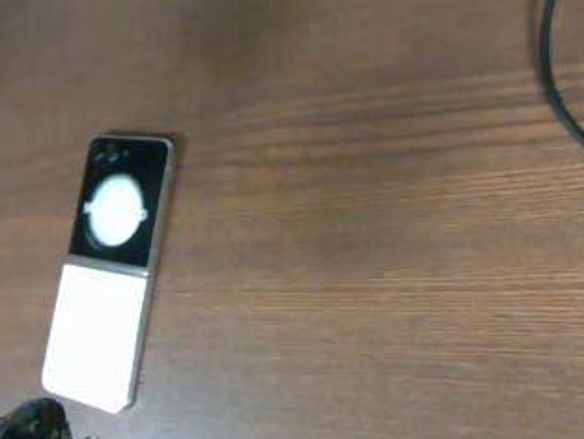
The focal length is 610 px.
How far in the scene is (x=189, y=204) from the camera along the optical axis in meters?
0.375

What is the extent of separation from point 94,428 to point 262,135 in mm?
206

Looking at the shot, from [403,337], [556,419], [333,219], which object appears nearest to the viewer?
[556,419]

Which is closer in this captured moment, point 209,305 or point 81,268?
point 209,305

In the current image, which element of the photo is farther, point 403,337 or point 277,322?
point 277,322

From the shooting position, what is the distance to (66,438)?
0.329ft

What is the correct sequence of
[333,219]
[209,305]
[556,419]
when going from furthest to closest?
1. [209,305]
2. [333,219]
3. [556,419]

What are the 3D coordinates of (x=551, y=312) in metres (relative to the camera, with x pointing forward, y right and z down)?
(0.259, 0.116, 0.042)

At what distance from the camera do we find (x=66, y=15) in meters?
0.466

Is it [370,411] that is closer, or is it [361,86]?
[370,411]

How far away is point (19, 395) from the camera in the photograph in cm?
42.5

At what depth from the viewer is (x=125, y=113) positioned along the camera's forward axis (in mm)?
417

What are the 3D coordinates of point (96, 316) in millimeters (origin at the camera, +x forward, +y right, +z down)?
(398, -121, 61)

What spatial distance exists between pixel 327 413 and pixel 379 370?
36mm

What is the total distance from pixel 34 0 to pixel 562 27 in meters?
0.397

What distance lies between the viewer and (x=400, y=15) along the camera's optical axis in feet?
1.055

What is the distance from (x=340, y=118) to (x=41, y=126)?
24.2cm

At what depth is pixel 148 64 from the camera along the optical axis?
1.355ft

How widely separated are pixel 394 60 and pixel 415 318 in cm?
13.6

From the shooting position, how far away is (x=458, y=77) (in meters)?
0.299

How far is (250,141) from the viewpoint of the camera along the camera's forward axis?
0.360m

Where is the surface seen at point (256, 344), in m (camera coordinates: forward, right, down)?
(0.335, -0.018, 0.068)

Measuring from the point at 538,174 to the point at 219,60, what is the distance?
0.209 meters
